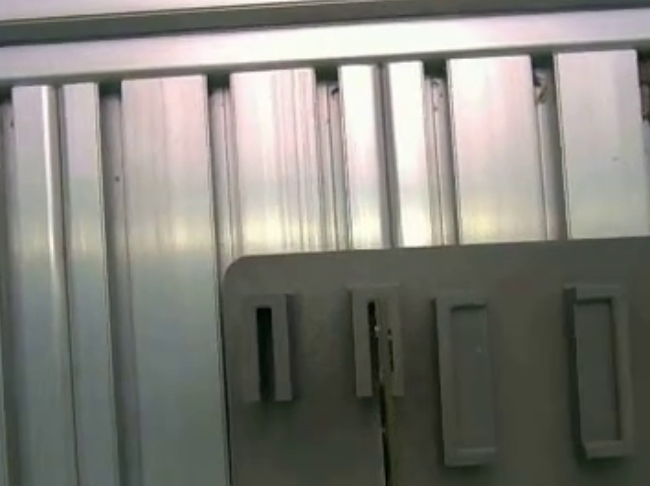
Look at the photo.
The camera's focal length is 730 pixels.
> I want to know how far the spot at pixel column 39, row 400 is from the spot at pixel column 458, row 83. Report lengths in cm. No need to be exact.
Somewhere around 19 centimetres.
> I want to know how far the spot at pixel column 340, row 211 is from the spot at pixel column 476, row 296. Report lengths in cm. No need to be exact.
Somewhere around 6 centimetres.
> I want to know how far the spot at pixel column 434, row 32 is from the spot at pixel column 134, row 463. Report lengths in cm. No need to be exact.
Somewhere around 19 centimetres.
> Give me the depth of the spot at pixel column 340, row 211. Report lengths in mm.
That's 268 millimetres.
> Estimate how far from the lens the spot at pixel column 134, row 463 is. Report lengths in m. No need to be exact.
0.26 metres or so.
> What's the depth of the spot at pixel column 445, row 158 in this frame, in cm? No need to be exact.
27 centimetres.
